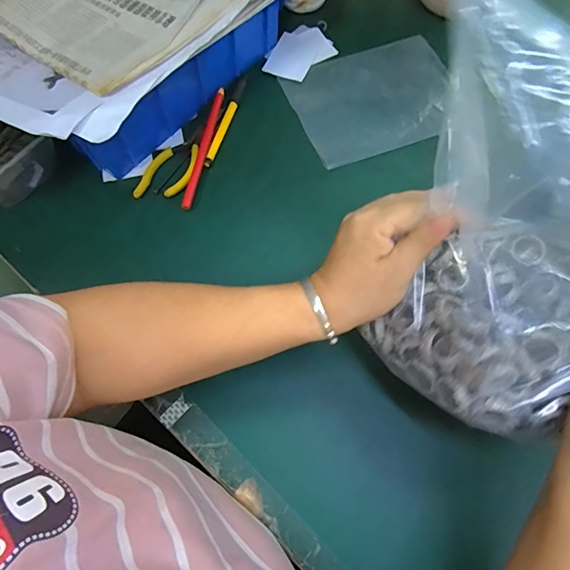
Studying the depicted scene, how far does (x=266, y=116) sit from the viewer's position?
0.465 metres

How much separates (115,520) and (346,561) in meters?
0.198

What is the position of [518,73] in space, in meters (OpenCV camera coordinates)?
(0.103, -0.093, 0.176)

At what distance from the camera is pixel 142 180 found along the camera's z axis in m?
0.422

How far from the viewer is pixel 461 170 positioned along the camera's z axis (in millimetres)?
239

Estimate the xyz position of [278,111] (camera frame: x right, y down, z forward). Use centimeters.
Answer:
(-0.7, -20.2, 46.6)

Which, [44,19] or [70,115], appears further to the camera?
[44,19]

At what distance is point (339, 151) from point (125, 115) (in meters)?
0.224

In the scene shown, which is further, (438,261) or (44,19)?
(44,19)

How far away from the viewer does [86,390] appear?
26.5cm

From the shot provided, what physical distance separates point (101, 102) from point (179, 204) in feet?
0.379

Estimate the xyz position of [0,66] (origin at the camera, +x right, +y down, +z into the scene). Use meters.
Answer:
(-0.257, -0.198, 0.362)

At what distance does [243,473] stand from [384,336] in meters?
0.161

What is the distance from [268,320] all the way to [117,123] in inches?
8.33

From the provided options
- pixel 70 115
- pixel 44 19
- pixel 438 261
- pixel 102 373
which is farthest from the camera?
pixel 44 19

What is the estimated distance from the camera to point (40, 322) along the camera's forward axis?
0.236m

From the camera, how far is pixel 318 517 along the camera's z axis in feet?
1.052

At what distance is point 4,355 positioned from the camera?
20.3 centimetres

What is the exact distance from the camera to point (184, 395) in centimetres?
34.8

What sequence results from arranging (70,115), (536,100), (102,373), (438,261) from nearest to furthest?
1. (536,100)
2. (102,373)
3. (438,261)
4. (70,115)

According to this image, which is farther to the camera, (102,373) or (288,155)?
(288,155)

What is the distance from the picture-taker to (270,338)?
0.912 feet

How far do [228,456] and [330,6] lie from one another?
0.566 metres
